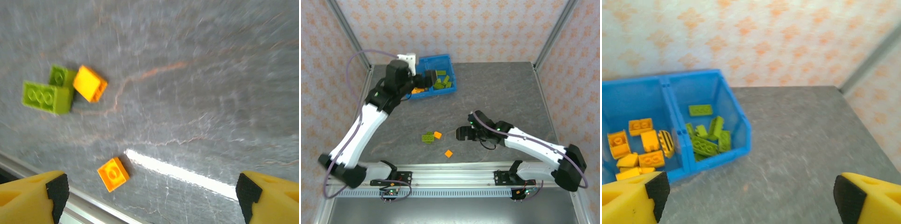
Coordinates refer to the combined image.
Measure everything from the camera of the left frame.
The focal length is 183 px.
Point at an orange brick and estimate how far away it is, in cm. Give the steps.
Pixel: (90, 83)
Edge pixels: (76, 75), (102, 94)
Apparent span = √((102 − 76)² + (94 − 75)²) = 32 px
Physical span ≈ 4.2 cm
Depth = focal length × physical span / apparent span = 183 × 4.2 / 32 = 24.0 cm
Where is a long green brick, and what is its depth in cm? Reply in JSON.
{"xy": [46, 97], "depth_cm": 22.9}
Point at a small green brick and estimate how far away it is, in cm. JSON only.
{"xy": [60, 75], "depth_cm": 24.9}
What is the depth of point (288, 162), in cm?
16.3
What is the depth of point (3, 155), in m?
0.342
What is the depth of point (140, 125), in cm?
22.3
